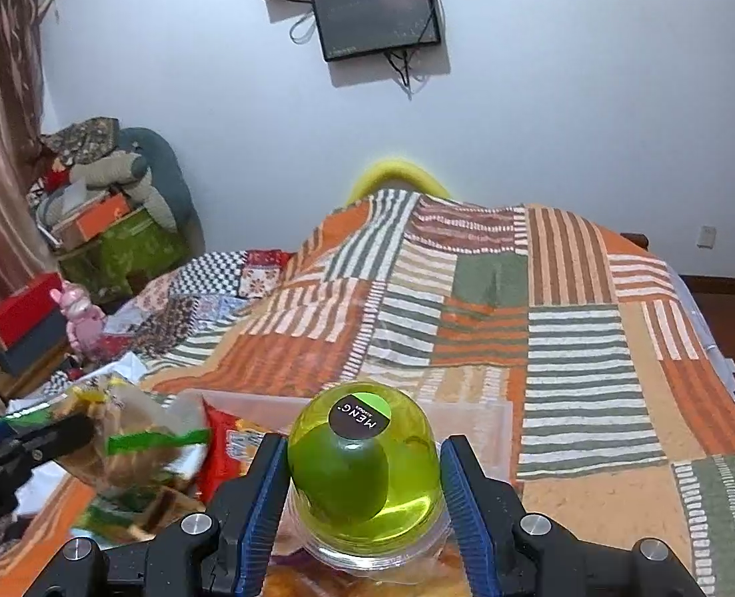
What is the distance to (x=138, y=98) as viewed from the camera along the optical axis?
149.0cm

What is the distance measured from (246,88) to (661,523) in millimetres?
1685

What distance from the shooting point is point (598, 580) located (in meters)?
0.056

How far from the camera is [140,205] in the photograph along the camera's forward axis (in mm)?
1508

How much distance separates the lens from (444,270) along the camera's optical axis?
0.587m

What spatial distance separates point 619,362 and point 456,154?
1158mm

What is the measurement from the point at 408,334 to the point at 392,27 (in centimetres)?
111.2

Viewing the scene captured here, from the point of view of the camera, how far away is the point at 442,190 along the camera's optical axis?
1.450 metres

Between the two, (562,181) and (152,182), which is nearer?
(562,181)

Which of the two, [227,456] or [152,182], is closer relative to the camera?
[227,456]

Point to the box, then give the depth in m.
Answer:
[480,418], 0.232 m

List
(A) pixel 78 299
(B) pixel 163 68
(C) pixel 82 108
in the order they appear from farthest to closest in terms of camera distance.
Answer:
(C) pixel 82 108
(B) pixel 163 68
(A) pixel 78 299

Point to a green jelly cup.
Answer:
[364, 472]

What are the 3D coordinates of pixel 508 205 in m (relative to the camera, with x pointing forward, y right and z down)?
(1.431, 0.514, -0.350)

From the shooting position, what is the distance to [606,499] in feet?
0.726

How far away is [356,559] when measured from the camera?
102mm

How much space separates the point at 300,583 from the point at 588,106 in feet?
4.953

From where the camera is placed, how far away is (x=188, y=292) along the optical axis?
3.391 ft

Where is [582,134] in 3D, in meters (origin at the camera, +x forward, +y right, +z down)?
(1.220, 0.742, -0.593)
